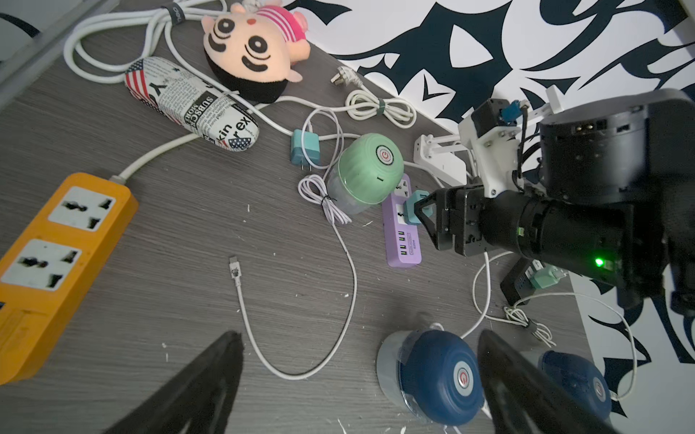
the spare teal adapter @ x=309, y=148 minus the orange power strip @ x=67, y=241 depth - 16.5 cm.
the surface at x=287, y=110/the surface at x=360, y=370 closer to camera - The surface at x=360, y=370.
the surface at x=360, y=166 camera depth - 31.4 cm.
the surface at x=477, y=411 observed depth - 25.5 cm.
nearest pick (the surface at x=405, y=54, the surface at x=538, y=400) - The surface at x=538, y=400.
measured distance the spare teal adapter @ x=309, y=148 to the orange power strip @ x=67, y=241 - 27.0 cm.
